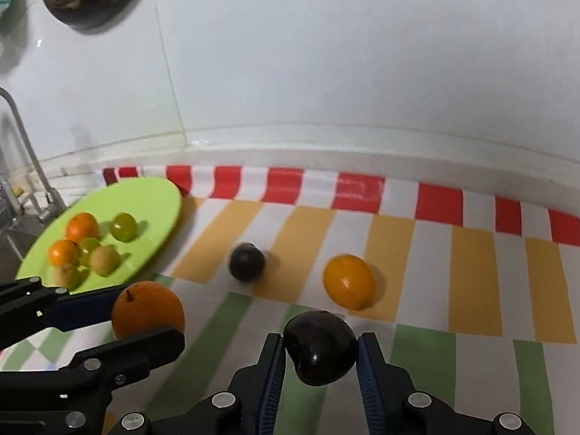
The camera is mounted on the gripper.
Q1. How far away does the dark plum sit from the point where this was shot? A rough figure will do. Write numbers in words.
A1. Eleven centimetres.

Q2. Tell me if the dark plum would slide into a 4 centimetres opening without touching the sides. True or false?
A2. True.

